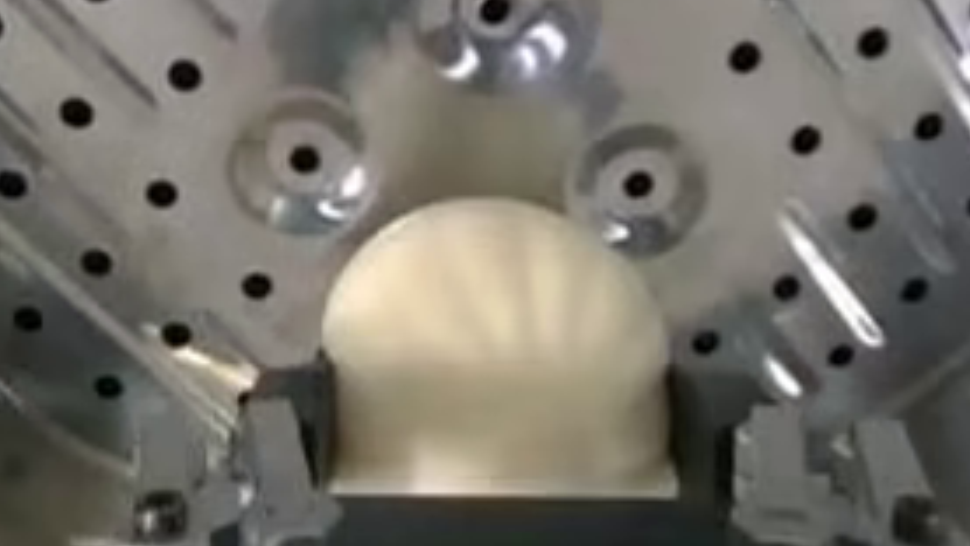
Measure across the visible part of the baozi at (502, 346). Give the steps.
Real size ≈ 6.6 cm
Opposite edges: (327, 346), (667, 346)
Size in the image = 667 - 327 = 340 px
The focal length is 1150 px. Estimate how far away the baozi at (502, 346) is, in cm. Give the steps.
Depth = focal length · real size / size in the image = 1150 · 6.6 / 340 = 22.3 cm
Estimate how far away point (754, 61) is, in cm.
24.0
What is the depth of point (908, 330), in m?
0.261
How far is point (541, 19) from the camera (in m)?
0.234
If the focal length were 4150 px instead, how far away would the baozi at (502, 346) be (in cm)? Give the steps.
Depth = focal length · real size / size in the image = 4150 · 6.6 / 340 = 80.6 cm
